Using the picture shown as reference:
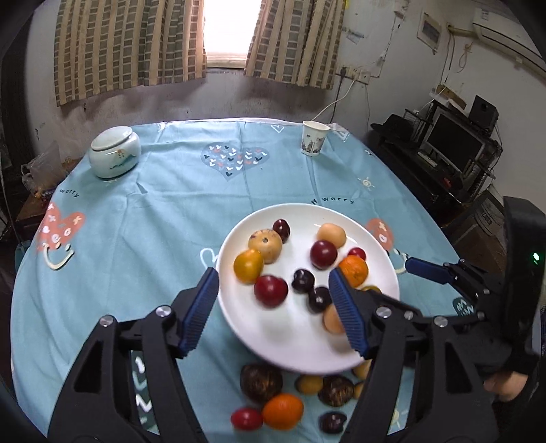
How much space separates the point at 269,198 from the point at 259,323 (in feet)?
0.759

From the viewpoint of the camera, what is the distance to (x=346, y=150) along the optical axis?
1.965ft

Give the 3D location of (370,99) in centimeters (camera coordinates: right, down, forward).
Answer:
(64.4, -76.7, 111.4)

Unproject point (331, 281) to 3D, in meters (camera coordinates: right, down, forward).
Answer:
(0.034, 0.038, 0.115)

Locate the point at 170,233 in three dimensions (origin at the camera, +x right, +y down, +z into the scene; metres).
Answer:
(-0.159, 0.027, 0.298)

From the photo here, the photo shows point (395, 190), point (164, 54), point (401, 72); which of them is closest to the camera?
point (395, 190)

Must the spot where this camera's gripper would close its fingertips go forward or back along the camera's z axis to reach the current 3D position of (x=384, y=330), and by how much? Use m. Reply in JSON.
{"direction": "back", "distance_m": 0.069}

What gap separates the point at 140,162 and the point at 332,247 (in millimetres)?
451

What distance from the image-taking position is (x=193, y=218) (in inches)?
12.95

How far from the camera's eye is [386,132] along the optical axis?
1.092 m

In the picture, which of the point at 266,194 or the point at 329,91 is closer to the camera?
the point at 266,194

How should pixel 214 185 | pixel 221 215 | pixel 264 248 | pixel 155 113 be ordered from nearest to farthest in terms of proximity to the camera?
pixel 264 248 < pixel 221 215 < pixel 214 185 < pixel 155 113

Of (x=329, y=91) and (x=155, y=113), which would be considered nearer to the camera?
(x=155, y=113)

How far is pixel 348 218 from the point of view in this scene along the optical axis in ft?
1.108

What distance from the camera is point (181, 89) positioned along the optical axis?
0.853 meters

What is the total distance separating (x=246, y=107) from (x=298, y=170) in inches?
30.06

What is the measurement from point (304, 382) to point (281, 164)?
17.15 inches

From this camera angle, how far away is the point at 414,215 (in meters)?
0.410

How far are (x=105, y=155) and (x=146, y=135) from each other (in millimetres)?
212

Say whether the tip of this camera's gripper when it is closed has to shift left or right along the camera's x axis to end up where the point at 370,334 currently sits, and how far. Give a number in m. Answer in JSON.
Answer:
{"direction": "right", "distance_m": 0.039}

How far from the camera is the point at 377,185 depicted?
473 millimetres

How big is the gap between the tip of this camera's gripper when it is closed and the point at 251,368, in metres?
0.134

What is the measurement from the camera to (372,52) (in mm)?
878

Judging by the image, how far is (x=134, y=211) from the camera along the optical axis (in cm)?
31.4

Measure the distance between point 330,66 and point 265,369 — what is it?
1.161 meters

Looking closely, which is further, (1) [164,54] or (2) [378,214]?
(1) [164,54]

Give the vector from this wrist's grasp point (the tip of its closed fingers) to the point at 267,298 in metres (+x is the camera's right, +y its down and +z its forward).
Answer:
(-0.005, 0.056, 0.090)
